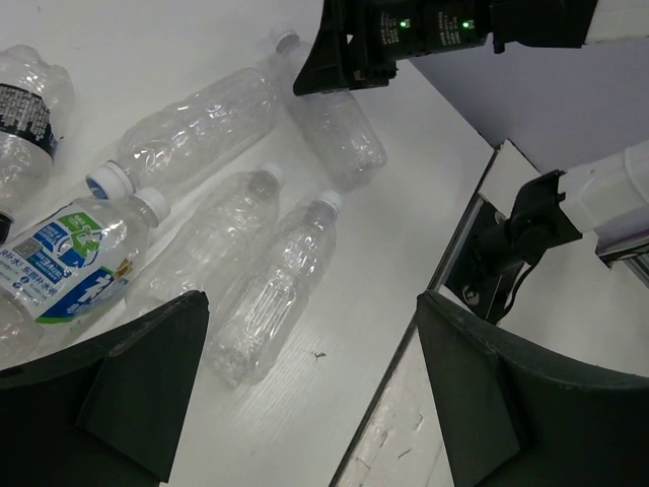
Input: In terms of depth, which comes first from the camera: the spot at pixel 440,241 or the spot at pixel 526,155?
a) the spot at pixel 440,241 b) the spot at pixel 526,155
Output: a
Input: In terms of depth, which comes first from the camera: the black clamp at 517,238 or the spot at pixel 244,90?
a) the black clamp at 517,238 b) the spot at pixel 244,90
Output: b
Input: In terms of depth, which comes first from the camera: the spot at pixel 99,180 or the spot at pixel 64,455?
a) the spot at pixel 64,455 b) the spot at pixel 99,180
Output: a
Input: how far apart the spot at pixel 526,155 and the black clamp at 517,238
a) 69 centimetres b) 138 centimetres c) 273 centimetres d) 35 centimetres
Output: d
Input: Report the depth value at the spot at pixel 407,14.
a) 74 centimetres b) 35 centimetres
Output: b
